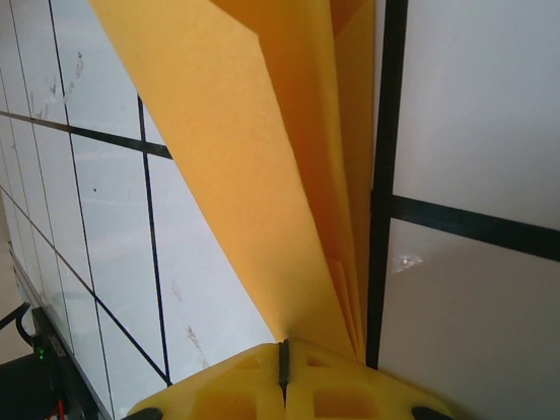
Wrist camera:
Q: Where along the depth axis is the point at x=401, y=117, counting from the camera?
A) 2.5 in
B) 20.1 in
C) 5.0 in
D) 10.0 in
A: A)
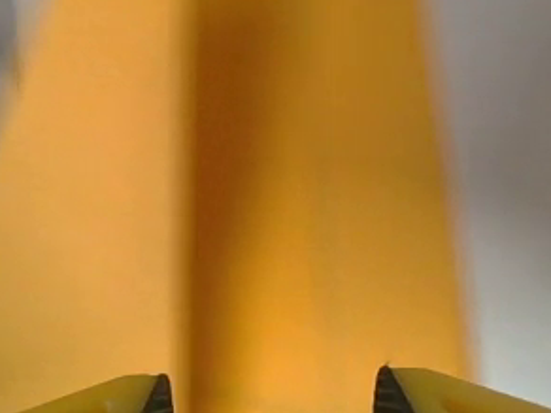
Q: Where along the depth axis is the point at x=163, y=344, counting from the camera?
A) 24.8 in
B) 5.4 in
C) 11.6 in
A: B)
